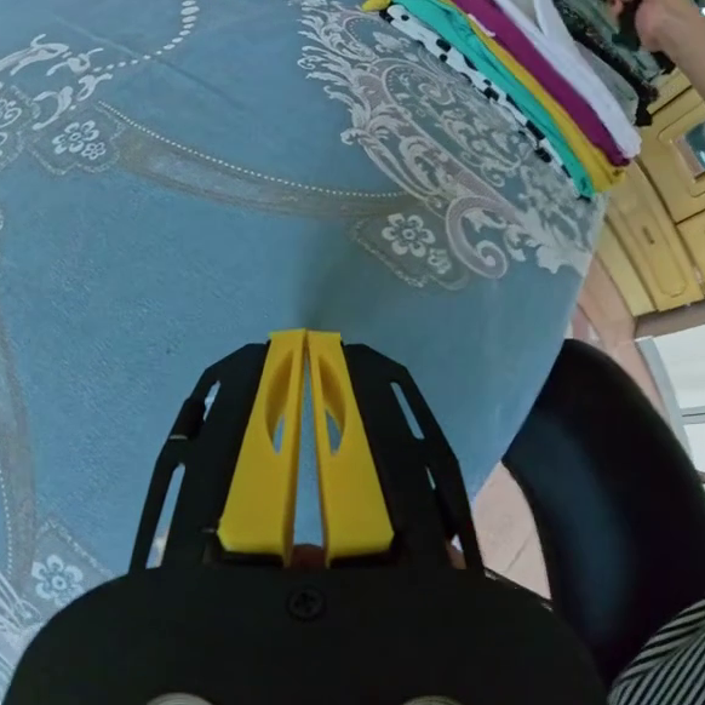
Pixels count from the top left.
The z-distance from the camera to point 56,339 is 19.9 cm.
The z-distance from the camera to point 280,79 is 30.9 cm.
The z-distance from the camera to point 185,149 is 26.0 cm.
The z-distance from the camera to point 308,236 is 28.3 cm.
The z-distance from the camera to point 284,634 is 4.3 cm.
The z-distance from the camera to point 50,339 is 19.8 cm.
From the viewpoint of this photo, point 53,412 is 19.1 cm away.
